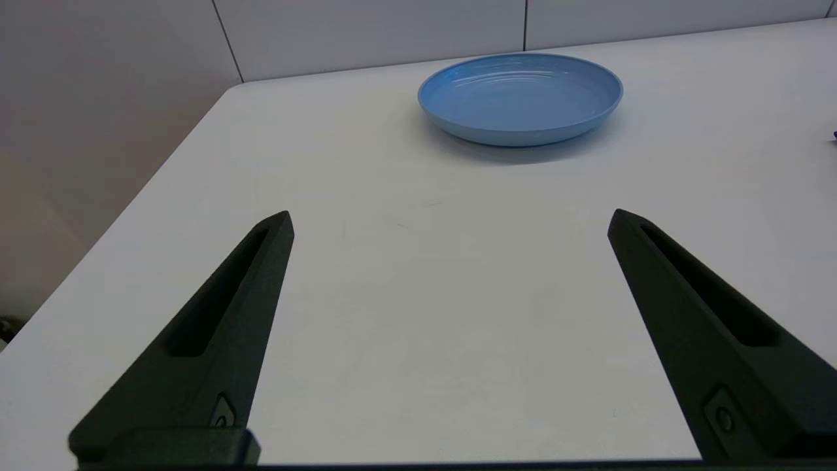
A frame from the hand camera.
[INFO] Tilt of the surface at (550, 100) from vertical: 89 deg
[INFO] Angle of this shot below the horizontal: 40 deg
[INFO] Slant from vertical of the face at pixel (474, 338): 90 deg
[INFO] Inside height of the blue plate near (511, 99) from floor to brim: 2.1 cm
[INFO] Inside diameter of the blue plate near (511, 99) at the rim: 18.9 cm
